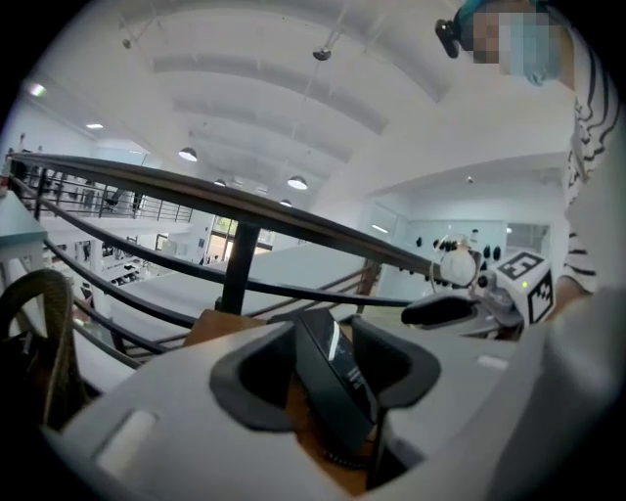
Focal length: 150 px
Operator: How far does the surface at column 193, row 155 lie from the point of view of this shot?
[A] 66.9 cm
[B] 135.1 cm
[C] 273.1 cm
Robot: C
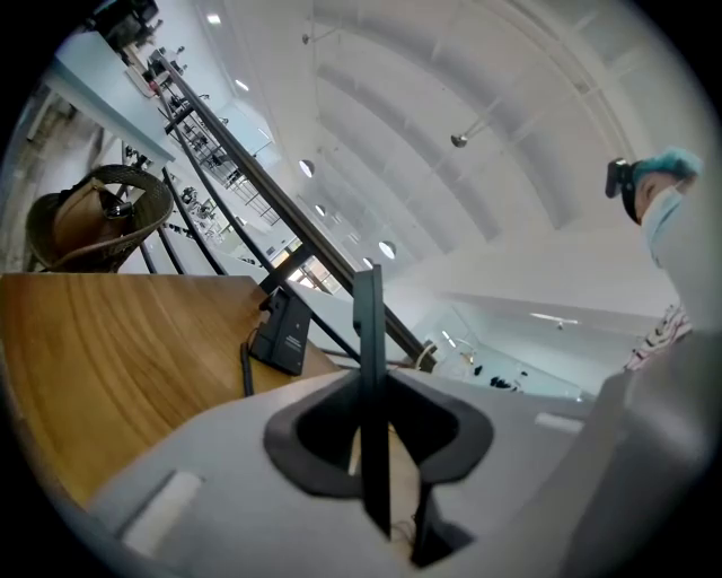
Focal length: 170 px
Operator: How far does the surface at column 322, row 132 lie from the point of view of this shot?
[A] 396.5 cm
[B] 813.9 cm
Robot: A
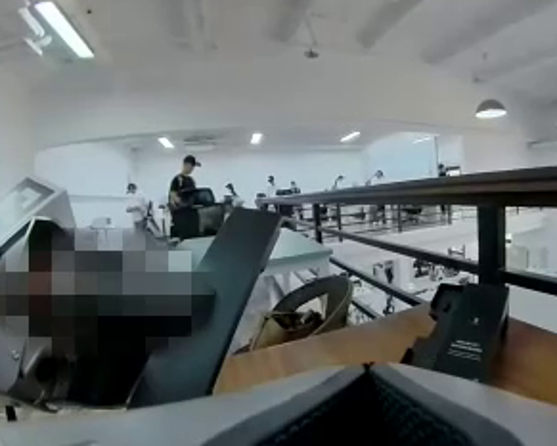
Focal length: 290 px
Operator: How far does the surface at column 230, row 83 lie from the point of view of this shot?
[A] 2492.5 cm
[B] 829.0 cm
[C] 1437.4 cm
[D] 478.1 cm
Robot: D
